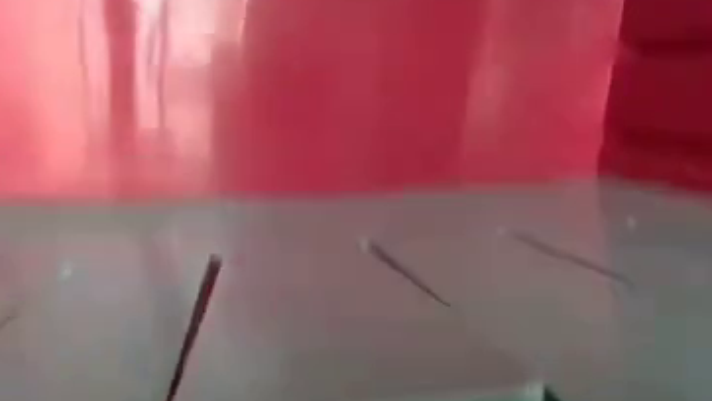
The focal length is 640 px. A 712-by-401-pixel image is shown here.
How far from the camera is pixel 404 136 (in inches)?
8.93

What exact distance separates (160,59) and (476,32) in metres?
0.11

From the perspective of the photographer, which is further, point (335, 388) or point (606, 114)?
point (606, 114)

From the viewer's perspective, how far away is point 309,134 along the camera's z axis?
0.22 metres

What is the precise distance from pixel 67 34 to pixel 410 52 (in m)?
0.12

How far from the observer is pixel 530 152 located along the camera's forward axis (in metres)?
0.23

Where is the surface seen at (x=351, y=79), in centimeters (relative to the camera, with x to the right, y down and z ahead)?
(-0.2, -4.2, 22.1)

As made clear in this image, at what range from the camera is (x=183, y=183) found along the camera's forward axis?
217 mm

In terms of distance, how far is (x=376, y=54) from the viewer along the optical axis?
0.723ft

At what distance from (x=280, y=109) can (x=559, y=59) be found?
0.333ft

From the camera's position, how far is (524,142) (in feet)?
0.77

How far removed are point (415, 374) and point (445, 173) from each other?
0.17 m

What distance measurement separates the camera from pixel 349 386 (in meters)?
0.07

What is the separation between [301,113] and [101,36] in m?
0.07

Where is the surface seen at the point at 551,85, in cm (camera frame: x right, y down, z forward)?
(7.0, -4.1, 23.2)

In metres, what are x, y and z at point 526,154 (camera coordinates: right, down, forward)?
(0.062, -0.017, 0.235)

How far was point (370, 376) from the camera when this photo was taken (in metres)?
0.07

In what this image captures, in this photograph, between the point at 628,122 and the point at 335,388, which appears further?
the point at 628,122

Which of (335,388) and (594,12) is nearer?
(335,388)

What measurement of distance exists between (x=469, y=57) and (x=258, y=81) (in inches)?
2.92

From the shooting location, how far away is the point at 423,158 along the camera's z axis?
0.23 m
